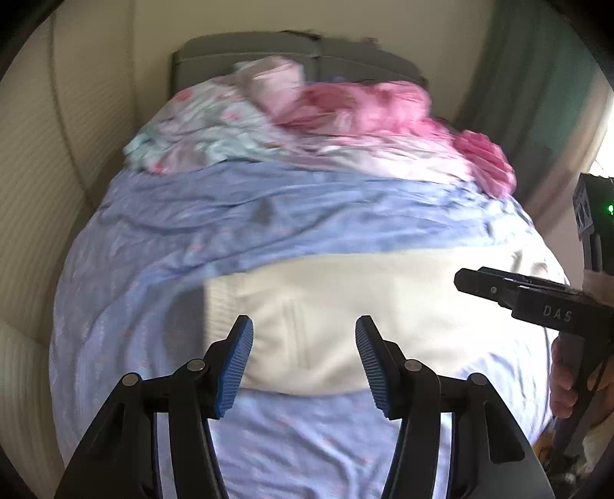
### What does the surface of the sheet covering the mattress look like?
It looks wrinkled and creased all over.

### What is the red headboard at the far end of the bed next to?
The headboard is dark grey rather than red, and it is next to the heaped bedding and the wall.

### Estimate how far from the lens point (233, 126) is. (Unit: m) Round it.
0.60 m

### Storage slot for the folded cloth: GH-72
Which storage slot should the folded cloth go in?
The folded cloth should go in slot GH-72.

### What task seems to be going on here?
Someone seems to be using hand-held grippers to fold or spread out a cream-coloured cloth on a bed.

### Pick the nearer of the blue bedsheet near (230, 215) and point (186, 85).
the blue bedsheet near (230, 215)

